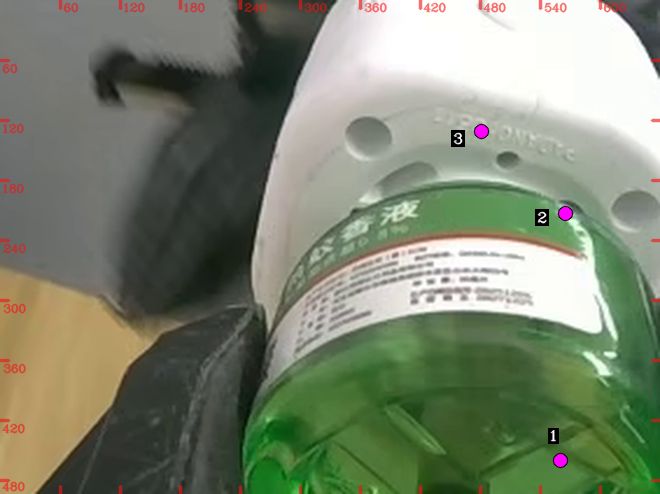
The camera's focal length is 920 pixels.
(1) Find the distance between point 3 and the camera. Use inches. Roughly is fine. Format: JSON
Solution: {"answer_in": 4}
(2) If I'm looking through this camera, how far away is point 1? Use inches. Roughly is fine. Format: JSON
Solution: {"answer_in": 3}
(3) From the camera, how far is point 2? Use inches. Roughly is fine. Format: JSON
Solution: {"answer_in": 4}
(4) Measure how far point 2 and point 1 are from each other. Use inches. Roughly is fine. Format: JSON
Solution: {"answer_in": 1}
